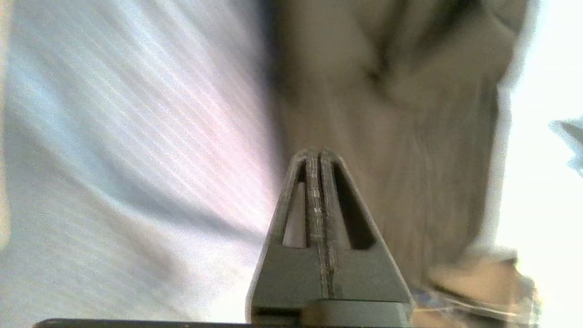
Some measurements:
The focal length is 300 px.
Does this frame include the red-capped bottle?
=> no
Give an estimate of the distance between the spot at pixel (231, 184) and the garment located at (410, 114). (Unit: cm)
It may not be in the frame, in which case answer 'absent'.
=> 21.1
